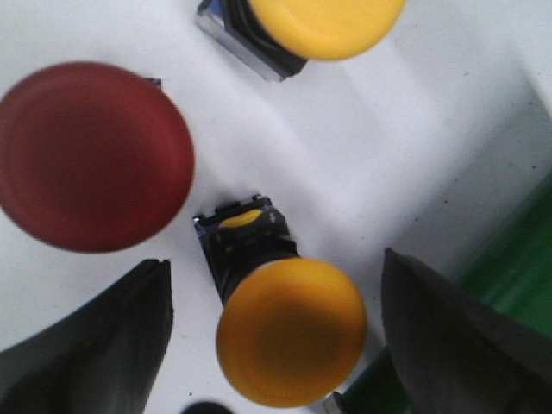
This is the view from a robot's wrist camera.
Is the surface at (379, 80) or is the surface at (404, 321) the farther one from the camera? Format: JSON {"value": "surface at (379, 80)"}
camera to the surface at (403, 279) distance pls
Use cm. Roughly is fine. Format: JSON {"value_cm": 11}
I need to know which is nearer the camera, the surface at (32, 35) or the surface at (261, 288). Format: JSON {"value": "surface at (261, 288)"}
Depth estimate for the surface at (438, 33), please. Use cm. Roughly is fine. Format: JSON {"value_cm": 18}
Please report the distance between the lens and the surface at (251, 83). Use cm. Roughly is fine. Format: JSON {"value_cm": 16}
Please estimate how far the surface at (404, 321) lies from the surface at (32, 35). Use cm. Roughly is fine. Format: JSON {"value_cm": 14}
